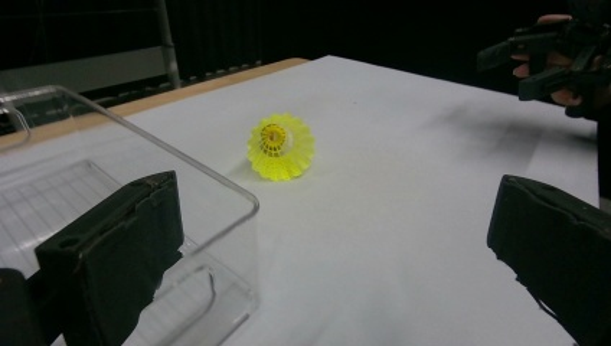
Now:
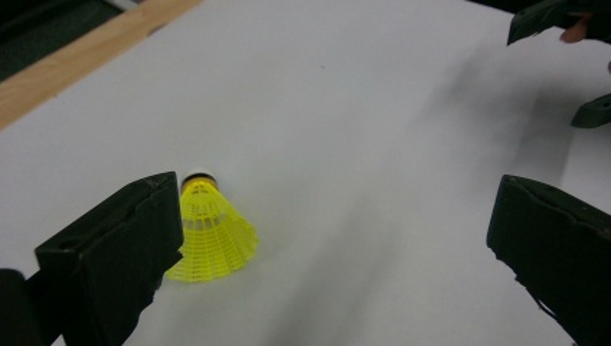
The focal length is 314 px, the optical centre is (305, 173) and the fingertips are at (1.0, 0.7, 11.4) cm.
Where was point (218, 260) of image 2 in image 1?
[282, 171]
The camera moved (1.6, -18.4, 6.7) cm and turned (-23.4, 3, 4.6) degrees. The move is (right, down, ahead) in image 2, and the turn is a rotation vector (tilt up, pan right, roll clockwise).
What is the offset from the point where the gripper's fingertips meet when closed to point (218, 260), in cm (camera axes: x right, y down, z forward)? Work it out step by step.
Same point in image 1: (282, 171)
Lens distortion: small
Corrected for the turn = (282, 171) rotated by (23.4, -3, -4.6) degrees = (257, 37)
Shift in y = 37 − 260 = -223 px
Pixels from centre = 37 − 173 = -136 px
Depth = (focal length × move down − pixels from centre × move ahead) / shift = (314 × (-18.4) − (-136) × 6.7) / (-223) = (-5777.6 − (-911.2)) / (-223) = -4866.4 / (-223) = 21.8 cm
Right of the camera = (x − centre x) × depth / focal length = (218 − 305) × 21.8 / 314 = -6.0 cm
Down from the camera = (y − centre y) × depth / focal length = (260 − 173) × 21.8 / 314 = 6.0 cm
Offset = (right, down, depth) − fingertips = (-6.0, 6.0, 21.8) − (1.0, 0.7, 11.4) = (-7.0, 5.3, 10.4) cm
Between the fingers? no
